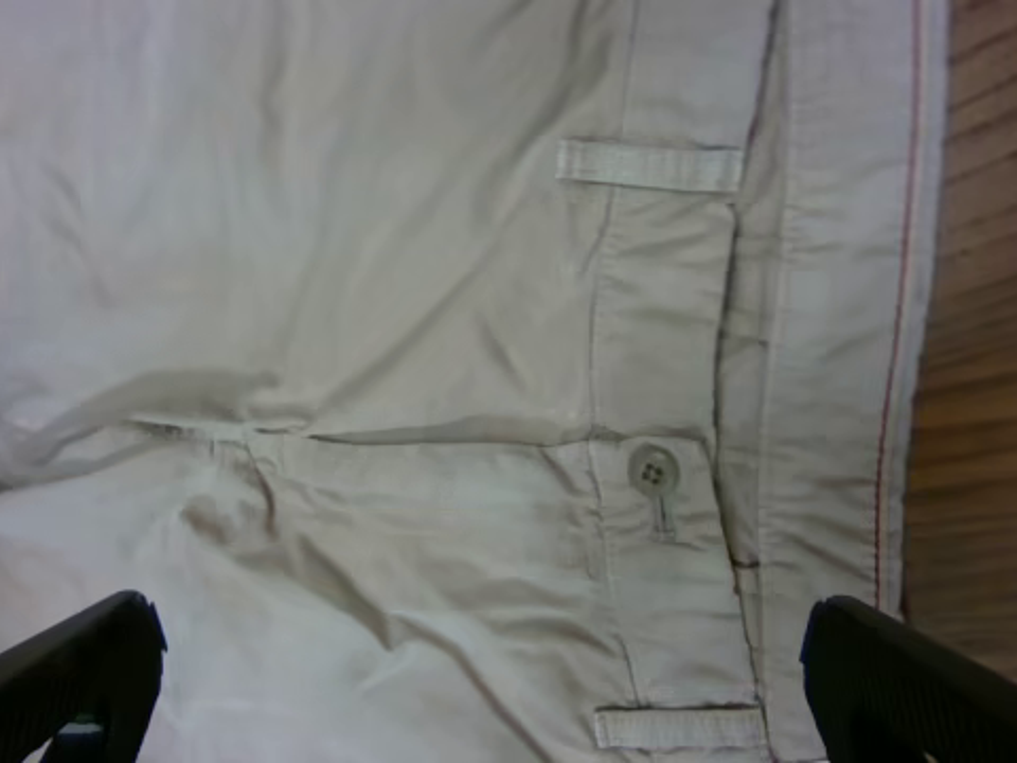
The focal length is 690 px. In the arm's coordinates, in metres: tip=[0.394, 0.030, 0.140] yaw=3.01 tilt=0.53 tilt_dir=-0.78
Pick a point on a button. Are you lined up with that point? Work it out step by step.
Button: at (655, 471)
Going straight down, the gripper lands at: (673, 438)
Offset right in the picture ≈ -0.005 m
Offset up in the picture ≈ -0.012 m
Picture right, in the arm's axes = (cos(yaw), sin(yaw)) = (cos(3.01), sin(3.01)) = (-0.991, 0.131)
Picture up, in the arm's axes = (-sin(yaw), cos(yaw)) = (-0.131, -0.991)
Move = offset right · picture right + offset up · picture up = -0.005 · (-0.991, 0.131) + (-0.012) · (-0.131, -0.991) = (0.007, 0.011) m
Goal = tip + move = (0.394, 0.030) + (0.007, 0.011) = (0.401, 0.041) m
Distance to move = √(0.007² + 0.011²) = 0.013 m
Lined up (within 0.02 m)? 0.013 < 0.02, so yes
